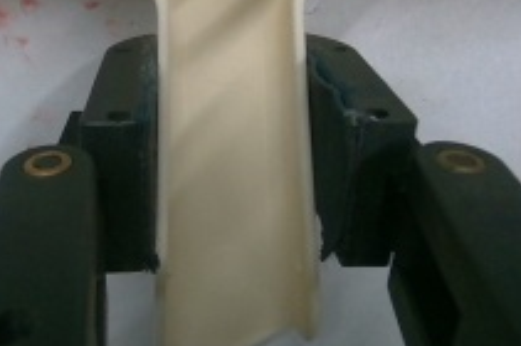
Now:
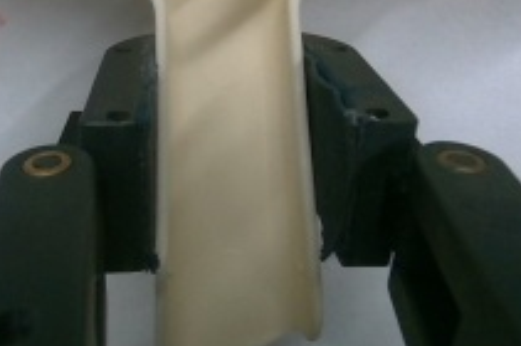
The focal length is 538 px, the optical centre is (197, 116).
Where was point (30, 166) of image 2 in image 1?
on the gripper
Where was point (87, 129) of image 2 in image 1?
on the gripper
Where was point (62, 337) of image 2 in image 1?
on the gripper
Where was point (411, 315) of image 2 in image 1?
on the gripper
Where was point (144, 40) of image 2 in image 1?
on the gripper
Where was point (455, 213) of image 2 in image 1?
on the gripper
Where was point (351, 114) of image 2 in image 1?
on the gripper
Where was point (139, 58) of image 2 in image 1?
on the gripper
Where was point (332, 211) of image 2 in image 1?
on the gripper
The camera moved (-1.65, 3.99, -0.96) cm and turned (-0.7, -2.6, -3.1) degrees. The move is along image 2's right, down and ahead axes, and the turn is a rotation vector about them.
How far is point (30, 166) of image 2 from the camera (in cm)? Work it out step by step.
Match in image 1: it moves with the camera, so can't triangulate
Estimated depth ≈ 6.3 cm
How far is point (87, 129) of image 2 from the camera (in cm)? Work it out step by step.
Match in image 1: it moves with the camera, so can't triangulate
Estimated depth ≈ 6.6 cm
